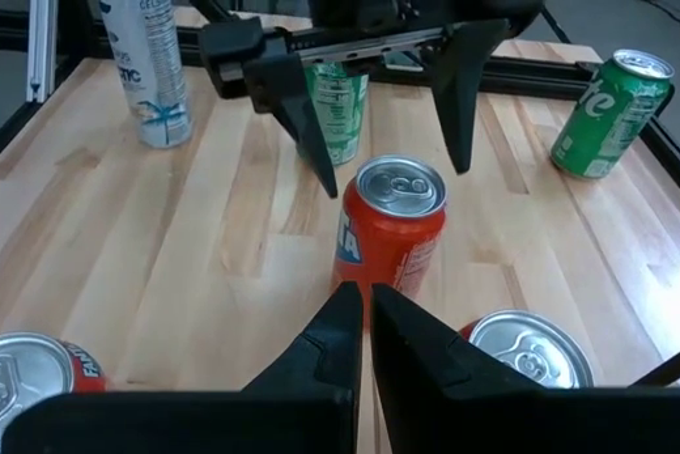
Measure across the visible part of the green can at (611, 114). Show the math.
True span ≈ 6.3 cm
Edges: (584, 95), (638, 132)
Apparent span = sqrt((638 - 584)^2 + (132 - 95)^2) = 65 px
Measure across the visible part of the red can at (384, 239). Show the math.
True span ≈ 6.1 cm
Edges: (337, 231), (433, 249)
Apparent span = sqrt((433 - 337)^2 + (249 - 231)^2) = 98 px
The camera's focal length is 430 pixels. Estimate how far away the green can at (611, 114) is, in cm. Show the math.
Distance from the camera = focal length * true span / apparent span = 430 * 6.3 / 65 = 41.7 cm
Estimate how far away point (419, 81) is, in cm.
58.4
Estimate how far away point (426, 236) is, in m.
0.246
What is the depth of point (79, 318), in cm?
30.9
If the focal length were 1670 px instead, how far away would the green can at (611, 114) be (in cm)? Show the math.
Distance from the camera = focal length * true span / apparent span = 1670 * 6.3 / 65 = 161.9 cm
